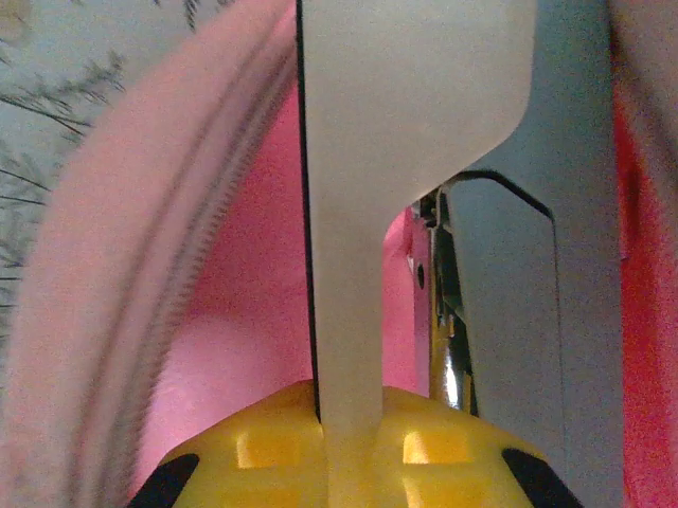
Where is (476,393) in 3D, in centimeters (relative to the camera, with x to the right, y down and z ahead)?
(2.9, 3.0, 8.9)

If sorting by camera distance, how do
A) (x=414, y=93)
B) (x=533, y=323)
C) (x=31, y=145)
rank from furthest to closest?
(x=31, y=145), (x=533, y=323), (x=414, y=93)

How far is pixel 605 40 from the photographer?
0.08 metres

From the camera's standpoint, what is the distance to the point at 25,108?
0.351 feet

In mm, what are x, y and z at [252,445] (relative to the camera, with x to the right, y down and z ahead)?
(-15, 32, 70)

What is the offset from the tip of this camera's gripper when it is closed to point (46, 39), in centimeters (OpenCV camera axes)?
(-8.1, -9.2, 1.5)

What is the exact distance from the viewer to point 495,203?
8.2cm

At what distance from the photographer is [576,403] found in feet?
0.30

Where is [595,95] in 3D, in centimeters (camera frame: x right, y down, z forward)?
(5.0, -3.2, 8.1)

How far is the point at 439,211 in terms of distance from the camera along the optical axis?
0.08m

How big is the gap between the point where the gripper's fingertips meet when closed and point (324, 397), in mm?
28

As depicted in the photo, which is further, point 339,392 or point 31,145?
point 31,145

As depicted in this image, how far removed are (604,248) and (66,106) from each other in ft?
0.46

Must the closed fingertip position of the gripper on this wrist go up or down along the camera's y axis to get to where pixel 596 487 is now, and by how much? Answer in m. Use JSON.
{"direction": "down", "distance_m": 0.020}

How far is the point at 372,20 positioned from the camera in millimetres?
63

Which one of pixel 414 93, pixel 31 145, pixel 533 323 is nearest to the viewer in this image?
pixel 414 93

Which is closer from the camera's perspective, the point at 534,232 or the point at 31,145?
the point at 534,232

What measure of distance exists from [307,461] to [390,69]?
0.06 meters

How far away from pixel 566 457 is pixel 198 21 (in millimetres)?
164

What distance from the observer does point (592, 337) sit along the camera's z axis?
9.0 centimetres

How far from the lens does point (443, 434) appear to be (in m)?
0.07

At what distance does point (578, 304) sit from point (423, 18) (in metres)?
0.07

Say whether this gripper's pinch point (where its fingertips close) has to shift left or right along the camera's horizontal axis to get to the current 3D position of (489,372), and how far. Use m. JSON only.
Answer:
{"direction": "right", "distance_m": 0.030}

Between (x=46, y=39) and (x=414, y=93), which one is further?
(x=46, y=39)

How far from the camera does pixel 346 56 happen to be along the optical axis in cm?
6.3

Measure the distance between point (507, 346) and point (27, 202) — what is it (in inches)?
4.92

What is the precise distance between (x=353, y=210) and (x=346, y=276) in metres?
0.01
